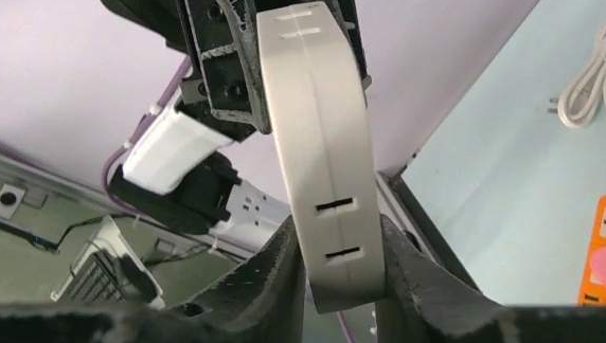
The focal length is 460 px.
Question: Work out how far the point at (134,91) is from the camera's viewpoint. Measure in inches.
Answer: 31.0

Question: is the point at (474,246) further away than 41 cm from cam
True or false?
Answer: true

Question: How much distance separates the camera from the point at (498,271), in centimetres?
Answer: 59.0

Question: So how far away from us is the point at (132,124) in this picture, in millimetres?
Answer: 818

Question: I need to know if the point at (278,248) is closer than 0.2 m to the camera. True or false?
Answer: true

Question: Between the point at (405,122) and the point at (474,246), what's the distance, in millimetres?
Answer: 335

